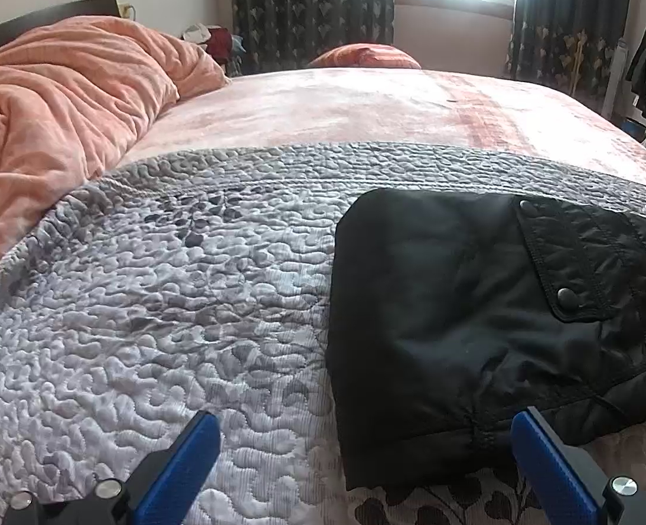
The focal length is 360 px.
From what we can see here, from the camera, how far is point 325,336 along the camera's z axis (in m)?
0.30

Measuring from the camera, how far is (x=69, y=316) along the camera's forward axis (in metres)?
0.34

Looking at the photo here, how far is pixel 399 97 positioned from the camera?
89.9cm

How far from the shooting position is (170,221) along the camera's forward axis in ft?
1.50

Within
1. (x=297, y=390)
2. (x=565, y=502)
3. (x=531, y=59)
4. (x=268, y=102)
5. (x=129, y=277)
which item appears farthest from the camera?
(x=531, y=59)

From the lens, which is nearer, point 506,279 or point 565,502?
point 565,502

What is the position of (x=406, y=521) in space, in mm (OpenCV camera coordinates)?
(49, 162, 181)

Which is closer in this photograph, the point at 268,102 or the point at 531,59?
the point at 268,102

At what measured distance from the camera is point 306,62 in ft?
8.95

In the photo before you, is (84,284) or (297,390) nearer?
(297,390)

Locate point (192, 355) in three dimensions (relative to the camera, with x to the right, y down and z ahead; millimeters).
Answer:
(-116, 77, 295)

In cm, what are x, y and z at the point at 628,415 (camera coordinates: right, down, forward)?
(18.3, 8.7, 14.6)

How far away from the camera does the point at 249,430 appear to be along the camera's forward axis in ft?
0.80

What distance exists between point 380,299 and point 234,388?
0.14 m

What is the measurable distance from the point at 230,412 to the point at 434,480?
16.0 cm

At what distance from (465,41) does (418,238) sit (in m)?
3.07

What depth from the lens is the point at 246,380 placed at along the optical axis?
0.27 m

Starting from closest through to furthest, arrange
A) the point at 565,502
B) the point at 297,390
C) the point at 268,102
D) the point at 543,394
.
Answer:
the point at 565,502 < the point at 543,394 < the point at 297,390 < the point at 268,102

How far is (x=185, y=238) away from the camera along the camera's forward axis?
423 mm

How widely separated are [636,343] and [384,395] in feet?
0.64

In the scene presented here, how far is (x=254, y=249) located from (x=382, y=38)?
2.84 metres

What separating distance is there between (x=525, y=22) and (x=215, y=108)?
2780 mm

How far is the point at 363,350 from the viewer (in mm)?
201
